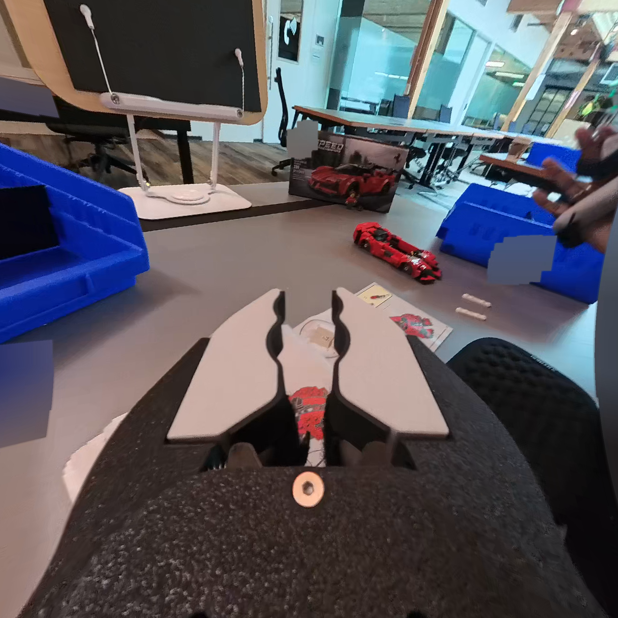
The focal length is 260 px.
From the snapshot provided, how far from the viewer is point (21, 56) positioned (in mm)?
2840

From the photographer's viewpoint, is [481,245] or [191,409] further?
[481,245]

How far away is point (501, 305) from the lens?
1.326 feet

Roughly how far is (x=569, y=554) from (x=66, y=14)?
71.6cm

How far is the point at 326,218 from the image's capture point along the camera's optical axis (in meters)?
0.58

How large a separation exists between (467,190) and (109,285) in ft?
2.38

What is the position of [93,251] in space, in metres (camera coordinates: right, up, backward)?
(-0.264, 0.070, -0.317)

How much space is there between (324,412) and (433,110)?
6.41 metres

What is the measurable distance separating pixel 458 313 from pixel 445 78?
674.7 centimetres

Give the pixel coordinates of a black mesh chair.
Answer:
[535,418]

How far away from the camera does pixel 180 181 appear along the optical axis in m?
2.61

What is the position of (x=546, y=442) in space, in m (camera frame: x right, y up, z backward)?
(0.197, -0.111, -0.215)

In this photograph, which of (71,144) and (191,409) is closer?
(191,409)

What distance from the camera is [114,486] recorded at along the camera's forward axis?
0.178 ft

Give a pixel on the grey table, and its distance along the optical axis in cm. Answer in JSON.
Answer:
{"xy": [234, 254], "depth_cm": 40.3}

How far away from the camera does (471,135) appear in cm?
338.2

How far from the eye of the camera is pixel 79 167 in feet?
7.75

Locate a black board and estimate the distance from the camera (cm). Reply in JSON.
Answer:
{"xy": [167, 55], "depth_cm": 38.8}

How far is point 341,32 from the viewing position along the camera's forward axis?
451.8 centimetres

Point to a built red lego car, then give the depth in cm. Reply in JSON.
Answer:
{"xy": [396, 254], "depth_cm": 44.0}

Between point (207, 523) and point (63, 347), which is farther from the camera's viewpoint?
point (63, 347)
